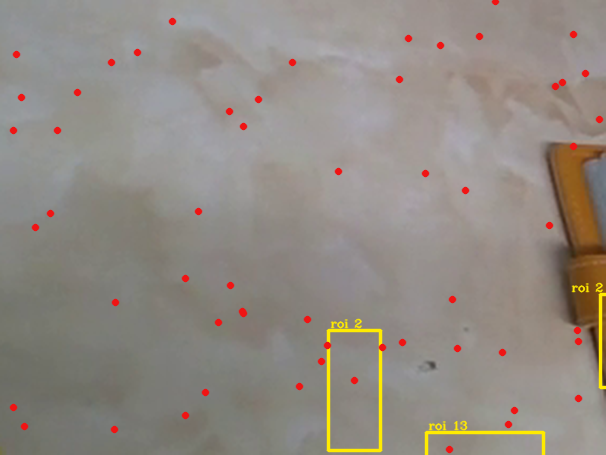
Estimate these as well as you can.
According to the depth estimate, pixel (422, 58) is 276 millimeters from the camera.
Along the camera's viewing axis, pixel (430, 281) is 246 millimeters out.
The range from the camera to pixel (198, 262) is 224 millimeters.
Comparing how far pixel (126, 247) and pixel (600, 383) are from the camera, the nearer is pixel (126, 247).
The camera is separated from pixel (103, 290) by 213 millimeters.
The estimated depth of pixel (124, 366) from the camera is 208 millimeters.
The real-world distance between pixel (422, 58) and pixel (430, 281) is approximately 78 millimeters.
